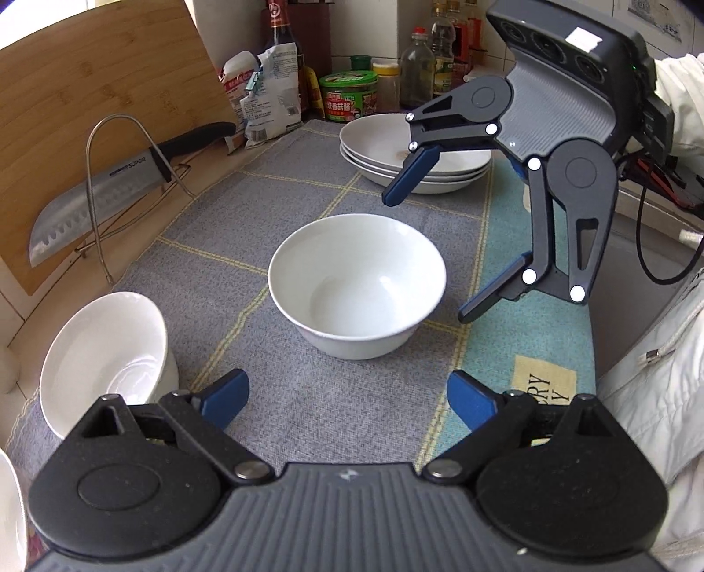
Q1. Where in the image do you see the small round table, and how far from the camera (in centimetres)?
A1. Not found

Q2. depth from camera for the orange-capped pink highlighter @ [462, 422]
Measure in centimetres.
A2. No orange-capped pink highlighter in view

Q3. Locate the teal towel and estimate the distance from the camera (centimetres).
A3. [492, 352], 21.6 cm

